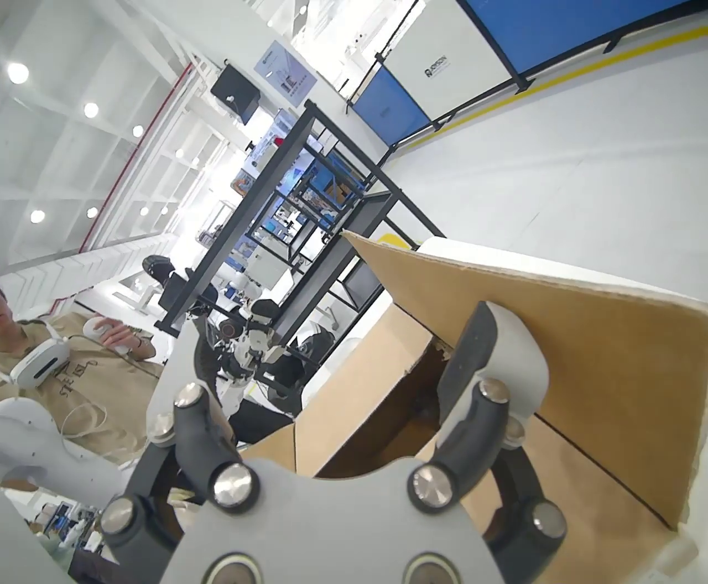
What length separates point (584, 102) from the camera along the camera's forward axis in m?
1.402

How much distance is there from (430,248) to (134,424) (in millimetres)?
1003

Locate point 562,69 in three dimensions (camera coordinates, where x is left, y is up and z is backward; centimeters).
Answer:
(-163.1, 164.4, -174.5)

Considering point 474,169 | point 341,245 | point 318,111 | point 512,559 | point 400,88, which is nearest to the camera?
point 512,559

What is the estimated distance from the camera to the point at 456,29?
206.0 cm

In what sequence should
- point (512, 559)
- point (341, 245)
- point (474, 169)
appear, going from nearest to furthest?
point (512, 559)
point (341, 245)
point (474, 169)

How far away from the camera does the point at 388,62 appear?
2.947 meters

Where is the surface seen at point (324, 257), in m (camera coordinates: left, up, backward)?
(0.071, 0.155, -1.196)

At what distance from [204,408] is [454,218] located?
6.780ft

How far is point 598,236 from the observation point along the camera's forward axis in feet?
3.276

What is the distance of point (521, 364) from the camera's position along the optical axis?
0.253 ft

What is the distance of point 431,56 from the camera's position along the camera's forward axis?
247.8 cm

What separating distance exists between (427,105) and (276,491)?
12.979 feet

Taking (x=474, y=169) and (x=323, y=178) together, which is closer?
(x=474, y=169)

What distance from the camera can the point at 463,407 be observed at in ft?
0.250

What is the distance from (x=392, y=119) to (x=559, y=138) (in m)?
2.879

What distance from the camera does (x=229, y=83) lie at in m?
3.592

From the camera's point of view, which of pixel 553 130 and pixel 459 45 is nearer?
pixel 553 130

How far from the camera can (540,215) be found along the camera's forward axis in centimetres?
127.6

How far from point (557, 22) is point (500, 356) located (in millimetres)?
2641

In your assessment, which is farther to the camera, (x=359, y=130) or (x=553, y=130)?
(x=359, y=130)

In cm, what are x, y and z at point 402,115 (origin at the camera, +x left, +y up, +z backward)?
(-84.8, 242.6, -353.1)

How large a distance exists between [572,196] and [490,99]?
1.955 meters
